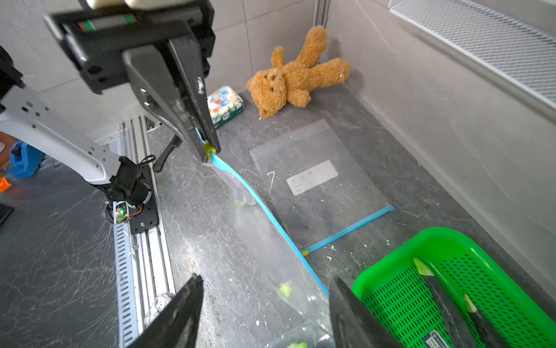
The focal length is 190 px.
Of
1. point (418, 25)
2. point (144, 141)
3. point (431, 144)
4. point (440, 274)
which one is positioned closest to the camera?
point (418, 25)

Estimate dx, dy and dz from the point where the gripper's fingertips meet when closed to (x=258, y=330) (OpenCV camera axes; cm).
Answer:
(-2.0, 24.7, 30.4)

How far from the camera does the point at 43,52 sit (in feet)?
1.605

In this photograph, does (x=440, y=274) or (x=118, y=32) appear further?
(x=440, y=274)

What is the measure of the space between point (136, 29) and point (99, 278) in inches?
22.35

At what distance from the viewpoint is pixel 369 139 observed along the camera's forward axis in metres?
0.588

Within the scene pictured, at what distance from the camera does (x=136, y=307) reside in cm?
43.5

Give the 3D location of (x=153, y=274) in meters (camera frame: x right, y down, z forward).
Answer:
(-0.274, 0.223, 0.465)

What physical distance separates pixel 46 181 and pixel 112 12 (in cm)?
77.6

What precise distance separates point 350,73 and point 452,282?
625 mm

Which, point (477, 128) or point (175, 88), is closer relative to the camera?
point (175, 88)

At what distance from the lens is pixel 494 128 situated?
1.297 ft

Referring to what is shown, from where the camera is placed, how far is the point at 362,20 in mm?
580

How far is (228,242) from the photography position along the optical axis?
1.588ft

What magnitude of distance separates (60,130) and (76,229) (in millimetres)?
322

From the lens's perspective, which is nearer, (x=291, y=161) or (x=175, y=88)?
(x=175, y=88)

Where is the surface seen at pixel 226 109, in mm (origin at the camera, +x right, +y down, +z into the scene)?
(-133, -194, 623)

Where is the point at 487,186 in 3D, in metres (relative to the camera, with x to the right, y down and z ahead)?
(0.500, 0.024, 0.441)

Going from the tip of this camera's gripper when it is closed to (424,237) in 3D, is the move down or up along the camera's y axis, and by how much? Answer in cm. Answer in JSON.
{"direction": "down", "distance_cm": 6.0}

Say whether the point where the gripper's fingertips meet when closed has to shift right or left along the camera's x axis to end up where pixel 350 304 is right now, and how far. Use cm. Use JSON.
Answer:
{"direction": "right", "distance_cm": 3.2}

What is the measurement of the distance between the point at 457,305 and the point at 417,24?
0.510 m

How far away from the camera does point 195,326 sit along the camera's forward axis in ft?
0.223

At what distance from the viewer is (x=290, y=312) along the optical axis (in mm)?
409

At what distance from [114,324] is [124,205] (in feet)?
0.844

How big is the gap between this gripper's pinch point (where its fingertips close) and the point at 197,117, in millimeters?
126

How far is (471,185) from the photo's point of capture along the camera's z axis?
0.471 metres

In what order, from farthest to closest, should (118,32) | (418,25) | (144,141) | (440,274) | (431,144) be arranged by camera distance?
1. (144,141)
2. (431,144)
3. (440,274)
4. (418,25)
5. (118,32)
